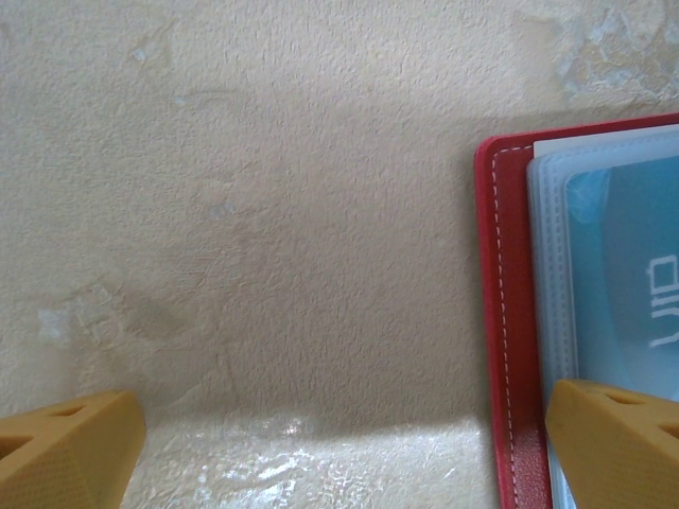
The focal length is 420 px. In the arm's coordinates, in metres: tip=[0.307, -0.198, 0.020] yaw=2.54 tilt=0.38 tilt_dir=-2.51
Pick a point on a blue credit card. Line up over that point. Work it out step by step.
Blue credit card: pixel (623, 207)
Where the gripper would land: (335, 391)
Error right in the image ~ 0.063 m
Error up in the image ~ 0.044 m
Image right, in the arm's axes = (cos(yaw), sin(yaw)) = (cos(2.54), sin(2.54)) = (-0.824, 0.566)
Image up, in the arm's axes = (-sin(yaw), cos(yaw)) = (-0.566, -0.824)
Move = error right * image right + error up * image up = 0.063 * (-0.824, 0.566) + 0.044 * (-0.566, -0.824) = (-0.077, -0.001) m
Target = tip + move = (0.307, -0.198) + (-0.077, -0.001) = (0.230, -0.199) m
Distance to move = sqrt((-0.077)**2 + (-0.001)**2) = 0.077 m
Lined up before the move (within 0.02 m)? 0.077 >= 0.02, so no
